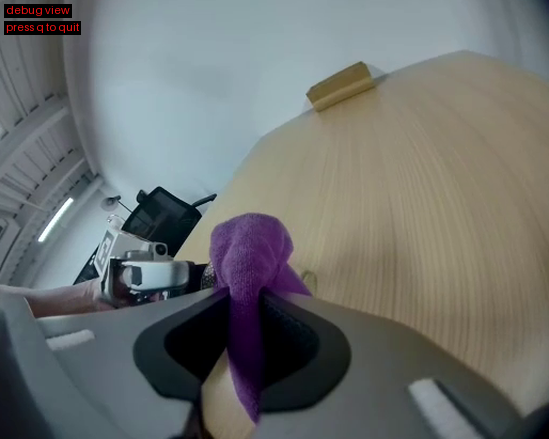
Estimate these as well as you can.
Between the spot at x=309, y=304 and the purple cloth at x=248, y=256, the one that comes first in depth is the spot at x=309, y=304.
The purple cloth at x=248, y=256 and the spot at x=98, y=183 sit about 498.3 cm from each other.
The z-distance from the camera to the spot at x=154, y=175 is 155.5 cm.
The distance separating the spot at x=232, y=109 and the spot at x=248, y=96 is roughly 12.4 cm.
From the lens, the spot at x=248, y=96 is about 64.4 cm away.
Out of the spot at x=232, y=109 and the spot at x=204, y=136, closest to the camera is the spot at x=232, y=109.
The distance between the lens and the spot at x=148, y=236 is 94.1 cm.
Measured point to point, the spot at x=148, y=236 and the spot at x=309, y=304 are 125.1 cm apart.
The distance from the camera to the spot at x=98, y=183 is 252.3 cm.
